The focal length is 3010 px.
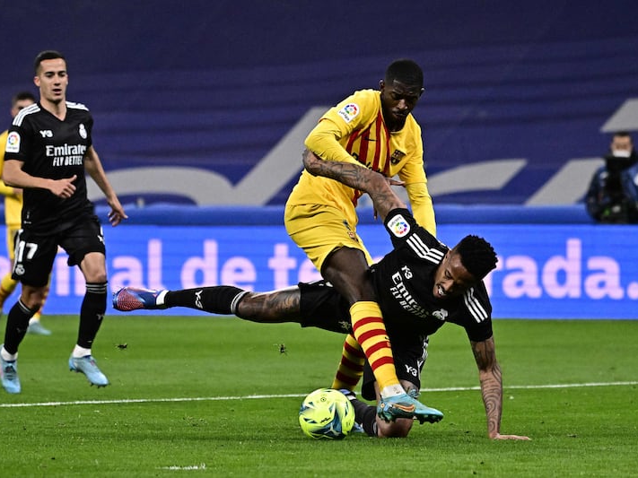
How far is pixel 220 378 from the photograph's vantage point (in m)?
22.2

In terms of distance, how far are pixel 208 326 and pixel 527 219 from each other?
430 centimetres

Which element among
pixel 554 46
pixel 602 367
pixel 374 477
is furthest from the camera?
pixel 554 46

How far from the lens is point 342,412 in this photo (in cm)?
1532

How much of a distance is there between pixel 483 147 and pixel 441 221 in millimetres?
7753

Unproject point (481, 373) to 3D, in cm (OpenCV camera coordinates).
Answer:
(82, 68, 1515)

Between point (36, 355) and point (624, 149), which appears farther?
point (624, 149)

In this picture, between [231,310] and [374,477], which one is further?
[231,310]

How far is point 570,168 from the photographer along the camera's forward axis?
1619 inches

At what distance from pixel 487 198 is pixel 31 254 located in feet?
72.1

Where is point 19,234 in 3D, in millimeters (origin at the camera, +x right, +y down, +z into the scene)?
(-2033, -30, 20402)

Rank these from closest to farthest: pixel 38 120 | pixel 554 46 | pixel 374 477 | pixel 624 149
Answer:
pixel 374 477, pixel 38 120, pixel 624 149, pixel 554 46

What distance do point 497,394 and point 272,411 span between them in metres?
3.18

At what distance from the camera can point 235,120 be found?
43466mm

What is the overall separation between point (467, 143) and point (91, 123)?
2161 cm

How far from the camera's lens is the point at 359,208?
113 feet

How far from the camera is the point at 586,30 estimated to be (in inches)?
1661

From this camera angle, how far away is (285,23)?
144ft

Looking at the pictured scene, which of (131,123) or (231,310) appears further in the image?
(131,123)

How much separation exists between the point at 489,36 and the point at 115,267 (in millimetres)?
9986

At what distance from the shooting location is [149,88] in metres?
44.0

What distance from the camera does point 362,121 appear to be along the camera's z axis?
16.9 meters

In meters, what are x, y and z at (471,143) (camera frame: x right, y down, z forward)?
(2.13, -1.33, 42.07)
